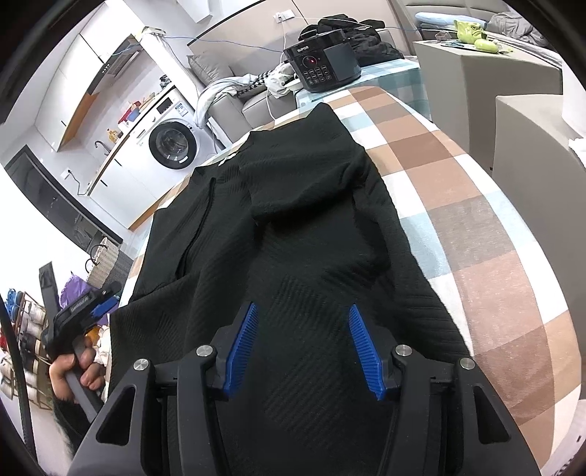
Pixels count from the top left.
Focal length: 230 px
- Which object, the sweater at pixel x=293, y=219 or the black rice cooker at pixel x=323, y=62, has more distance to the camera?
A. the black rice cooker
B. the sweater
- A.
- Which object, the point at x=414, y=193 or the point at x=371, y=294, has more distance to the camera?
A. the point at x=371, y=294
B. the point at x=414, y=193
- B.
- Which object, the point at x=344, y=162 or the point at x=341, y=405, has more distance to the camera?
A. the point at x=341, y=405
B. the point at x=344, y=162
- B.
- Which object, the point at x=168, y=84 or the point at x=302, y=163, has more distance to the camera?
A. the point at x=302, y=163
B. the point at x=168, y=84
- B.
- Estimate depth: the point at x=396, y=131.
A. 0.29 m
B. 0.42 m
C. 0.19 m
- A.
- Any idea how far the sweater at pixel x=293, y=219 is from the black rice cooker at pixel x=323, y=62?
A. 0.89 m
B. 0.41 m
- A.
